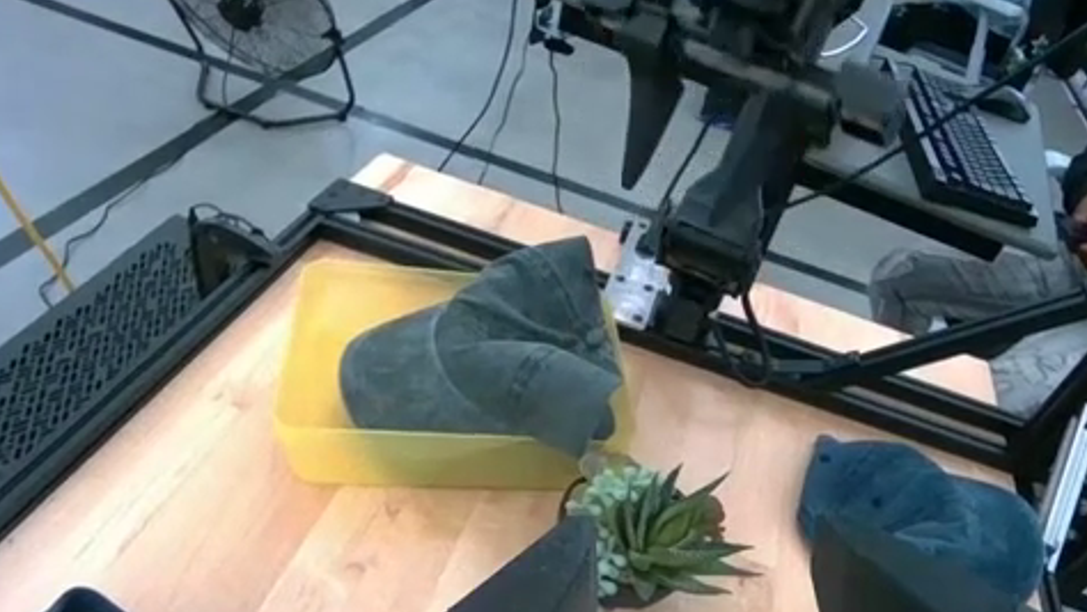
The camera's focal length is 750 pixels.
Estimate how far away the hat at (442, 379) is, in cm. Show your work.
Real size ≈ 19.9 cm
Opposite edges: (346, 403), (611, 338)
Apparent size = sqrt((611 - 346)^2 + (403 - 338)^2) = 273 px
Depth = focal length * real size / apparent size = 750 * 19.9 / 273 = 54.7 cm
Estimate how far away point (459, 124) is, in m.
2.701
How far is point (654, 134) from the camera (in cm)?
40.6
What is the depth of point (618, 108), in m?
3.049
